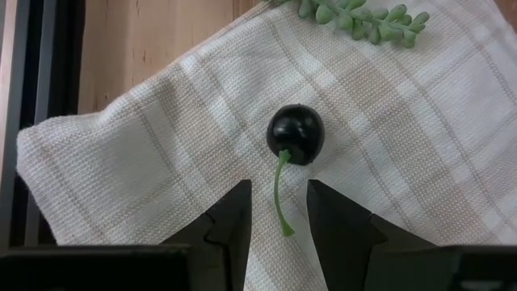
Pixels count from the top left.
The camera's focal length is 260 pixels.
To center the black toy cherry @ (295, 132) on the tool axis, the gripper moves 4 millimeters right and 25 millimeters up.
To point right at the folded white checked cloth @ (161, 153), I need to shift 54 millimeters left and 13 millimeters up.
Looking down the gripper's axis, the fingertips are behind the folded white checked cloth @ (161, 153) by 13 millimeters.
